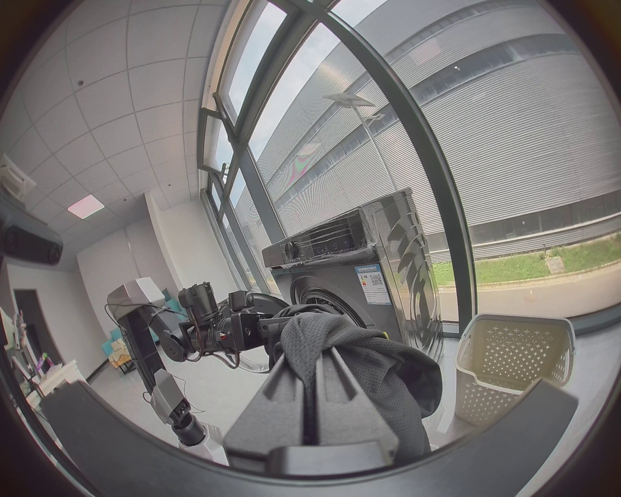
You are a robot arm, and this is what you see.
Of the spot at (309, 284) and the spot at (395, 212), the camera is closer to the spot at (395, 212).
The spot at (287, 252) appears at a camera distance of 561 mm.
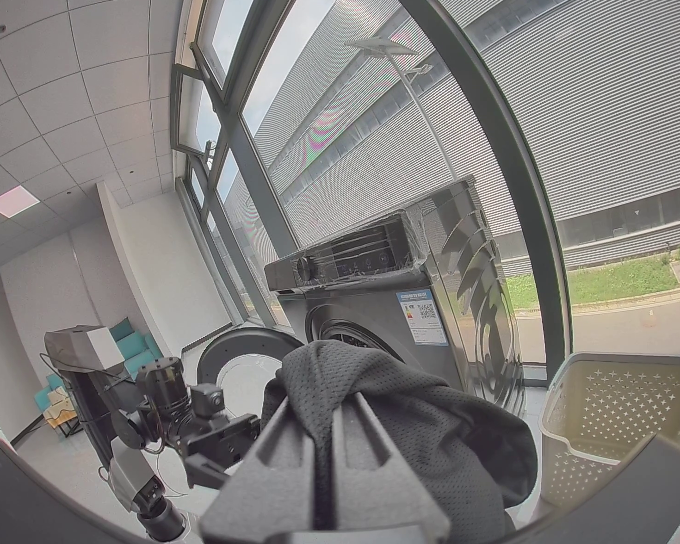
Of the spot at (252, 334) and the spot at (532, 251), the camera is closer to the spot at (532, 251).
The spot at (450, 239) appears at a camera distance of 396 mm.
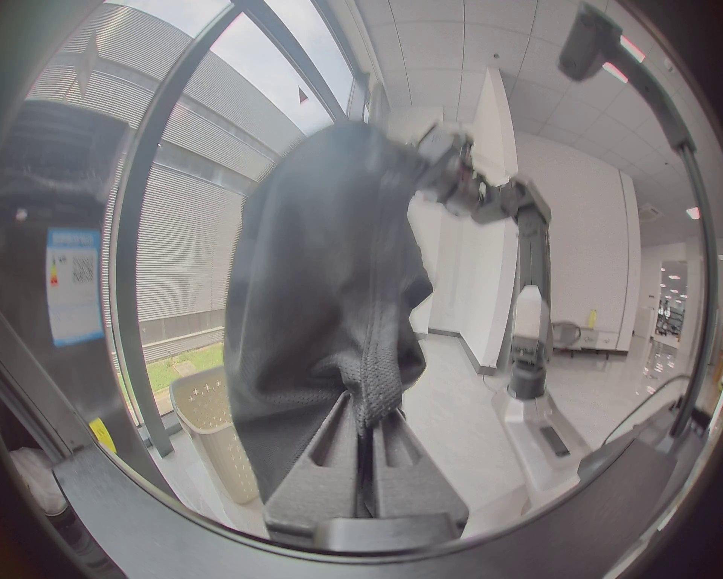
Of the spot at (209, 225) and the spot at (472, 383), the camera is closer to the spot at (209, 225).
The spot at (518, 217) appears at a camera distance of 325 mm.
